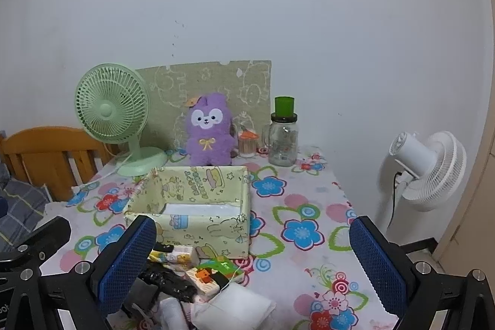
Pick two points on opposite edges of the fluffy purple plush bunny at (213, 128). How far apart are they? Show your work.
Physical size ≈ 12.5 cm
Edges: (186, 129), (230, 128)
Size in the image = √((230 − 186)² + (129 − 128)²) = 44 px
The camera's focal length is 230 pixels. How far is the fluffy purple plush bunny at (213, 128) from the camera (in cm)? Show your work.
Distance = focal length × physical size ÷ size in the image = 230 × 12.5 ÷ 44 = 65.3 cm
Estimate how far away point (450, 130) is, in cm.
74.2
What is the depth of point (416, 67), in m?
0.651
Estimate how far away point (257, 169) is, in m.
0.633
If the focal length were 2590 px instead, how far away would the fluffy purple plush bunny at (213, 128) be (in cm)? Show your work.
Distance = focal length × physical size ÷ size in the image = 2590 × 12.5 ÷ 44 = 735.8 cm
